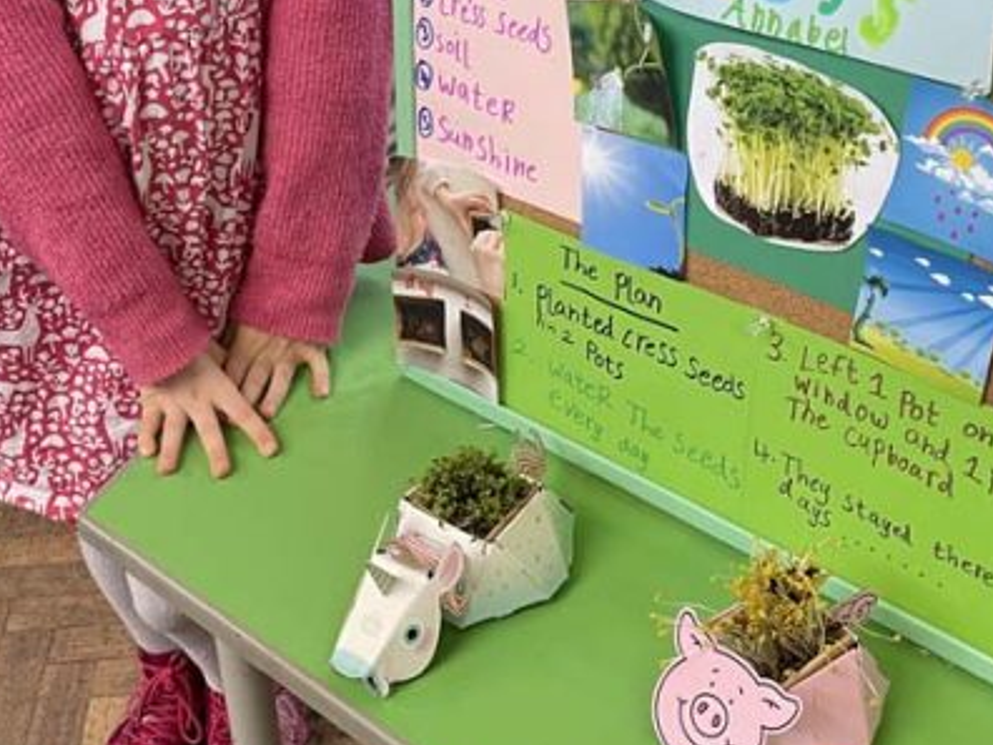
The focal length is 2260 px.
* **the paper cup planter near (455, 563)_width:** 0.10 meters
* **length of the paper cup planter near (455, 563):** 0.18 meters
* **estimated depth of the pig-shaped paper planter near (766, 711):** 1.32 meters
